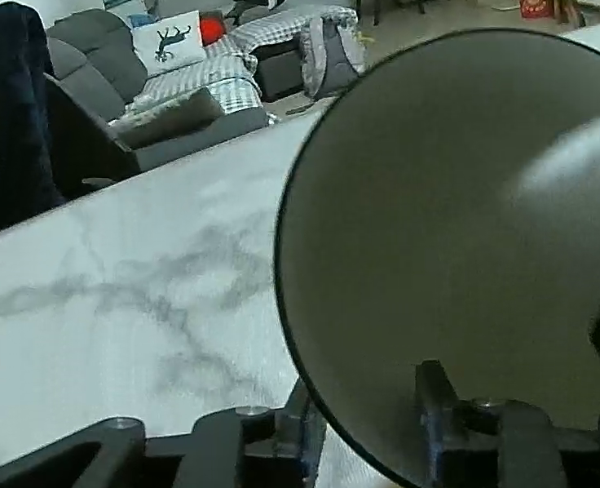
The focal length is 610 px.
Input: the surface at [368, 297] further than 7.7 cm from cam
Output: yep
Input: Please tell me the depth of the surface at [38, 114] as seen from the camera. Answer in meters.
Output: 0.95 m
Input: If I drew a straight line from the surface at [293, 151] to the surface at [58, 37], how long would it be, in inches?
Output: 95 in
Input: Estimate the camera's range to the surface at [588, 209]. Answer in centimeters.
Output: 11 cm
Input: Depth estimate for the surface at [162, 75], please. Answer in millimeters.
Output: 2845 mm
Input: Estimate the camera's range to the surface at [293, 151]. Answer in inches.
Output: 16 in
